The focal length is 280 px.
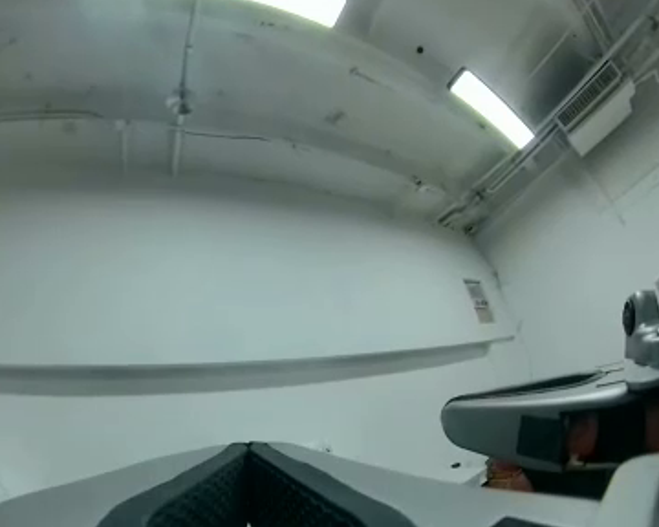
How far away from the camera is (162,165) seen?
194.9cm

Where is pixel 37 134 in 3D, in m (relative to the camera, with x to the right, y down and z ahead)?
(-2.016, -1.094, 1.254)

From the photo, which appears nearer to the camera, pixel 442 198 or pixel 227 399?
pixel 227 399

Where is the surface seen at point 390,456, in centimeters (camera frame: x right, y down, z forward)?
(53.2, 139.2, 180.7)

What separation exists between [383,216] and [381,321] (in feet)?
4.257

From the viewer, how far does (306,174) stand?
259.6cm

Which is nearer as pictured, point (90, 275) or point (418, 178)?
point (90, 275)

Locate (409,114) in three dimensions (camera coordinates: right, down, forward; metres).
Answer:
(0.780, -1.377, 2.555)

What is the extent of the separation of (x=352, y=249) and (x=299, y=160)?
91.6cm

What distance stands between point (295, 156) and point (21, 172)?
230.3 centimetres

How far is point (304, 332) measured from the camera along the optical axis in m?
1.823

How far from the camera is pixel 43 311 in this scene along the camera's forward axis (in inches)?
38.75

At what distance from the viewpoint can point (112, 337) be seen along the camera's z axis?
1148mm

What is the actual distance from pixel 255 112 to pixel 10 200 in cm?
202.6

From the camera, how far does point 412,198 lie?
129.30 inches

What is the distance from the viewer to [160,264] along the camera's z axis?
1.535 m

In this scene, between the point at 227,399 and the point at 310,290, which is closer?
the point at 227,399

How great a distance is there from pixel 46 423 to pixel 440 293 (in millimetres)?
3393

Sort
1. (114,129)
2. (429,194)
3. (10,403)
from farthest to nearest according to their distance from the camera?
(429,194)
(114,129)
(10,403)

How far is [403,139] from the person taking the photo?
278.2cm

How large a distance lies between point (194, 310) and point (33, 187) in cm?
162.1

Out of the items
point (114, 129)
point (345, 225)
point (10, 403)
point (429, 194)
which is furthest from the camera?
point (429, 194)

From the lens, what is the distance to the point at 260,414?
4.920 feet
